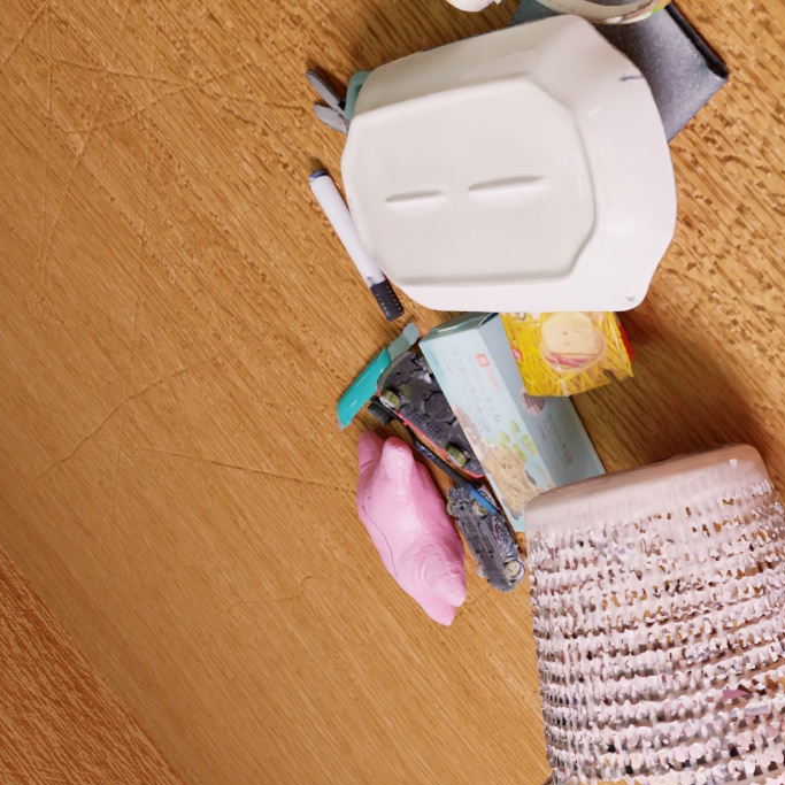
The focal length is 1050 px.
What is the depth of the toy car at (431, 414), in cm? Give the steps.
Edges: (398, 356), (474, 478)
Real size parallel to the image plane ~ 11.5 cm
Size in pixels = sqrt((474 - 398)**2 + (478 - 356)**2) = 144 px
Distance from the camera = focal length * real size / size in pixels = 1050 * 11.5 / 144 = 83.9 cm
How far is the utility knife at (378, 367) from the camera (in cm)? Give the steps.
Edges: (415, 323), (337, 421)
Real size parallel to the image plane ~ 10.9 cm
Size in pixels = sqrt((415 - 337)**2 + (421 - 323)**2) = 125 px
Distance from the camera = focal length * real size / size in pixels = 1050 * 10.9 / 125 = 91.6 cm
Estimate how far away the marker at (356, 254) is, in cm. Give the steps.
Edges: (314, 171), (396, 319)
Real size parallel to the image plane ~ 13.4 cm
Size in pixels = sqrt((396 - 314)**2 + (319 - 171)**2) = 169 px
Distance from the camera = focal length * real size / size in pixels = 1050 * 13.4 / 169 = 83.3 cm
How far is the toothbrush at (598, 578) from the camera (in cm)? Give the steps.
Edges: (529, 583), (688, 583)
Real size parallel to the image plane ~ 12.7 cm
Size in pixels = 688 - 529 = 159 px
Distance from the camera = focal length * real size / size in pixels = 1050 * 12.7 / 159 = 83.9 cm
